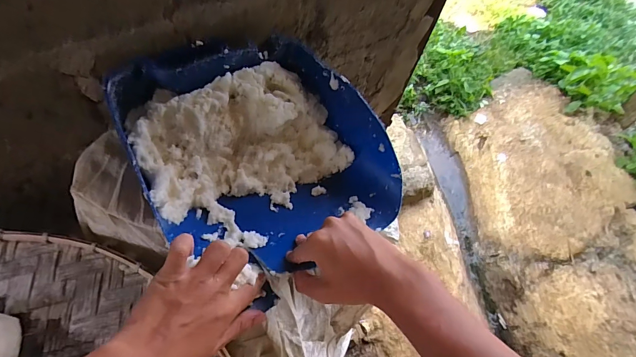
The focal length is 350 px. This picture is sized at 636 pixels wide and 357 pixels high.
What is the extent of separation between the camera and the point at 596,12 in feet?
6.251

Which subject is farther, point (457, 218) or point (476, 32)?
point (476, 32)

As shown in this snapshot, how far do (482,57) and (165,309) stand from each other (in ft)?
5.616

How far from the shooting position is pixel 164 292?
32.8 cm

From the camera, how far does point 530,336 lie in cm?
109.9

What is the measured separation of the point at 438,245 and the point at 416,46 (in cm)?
68.5

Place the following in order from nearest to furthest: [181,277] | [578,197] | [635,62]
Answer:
[181,277] < [578,197] < [635,62]

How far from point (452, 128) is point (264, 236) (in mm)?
1230

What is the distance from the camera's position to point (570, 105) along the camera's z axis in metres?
1.459

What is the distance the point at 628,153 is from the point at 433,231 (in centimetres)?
93.0

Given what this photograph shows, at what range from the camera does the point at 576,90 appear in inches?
55.67

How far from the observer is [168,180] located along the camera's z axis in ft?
1.467

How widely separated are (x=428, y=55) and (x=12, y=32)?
151.3 cm

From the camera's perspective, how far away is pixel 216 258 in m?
0.354

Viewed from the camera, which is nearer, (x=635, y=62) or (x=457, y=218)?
(x=457, y=218)

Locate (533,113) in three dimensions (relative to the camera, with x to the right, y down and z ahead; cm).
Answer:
(88.3, -26.8, 145.3)

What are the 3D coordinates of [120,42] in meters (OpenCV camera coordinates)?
(-0.243, -0.168, 0.437)

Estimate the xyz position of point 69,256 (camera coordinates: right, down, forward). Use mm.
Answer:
(-318, 100, 454)

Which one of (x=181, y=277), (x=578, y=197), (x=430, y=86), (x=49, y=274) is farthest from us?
(x=430, y=86)

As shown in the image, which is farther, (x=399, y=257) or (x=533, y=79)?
(x=533, y=79)

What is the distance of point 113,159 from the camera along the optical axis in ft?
1.593

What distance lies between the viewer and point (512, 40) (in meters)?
1.715

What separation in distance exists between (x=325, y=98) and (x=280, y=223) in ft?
0.661
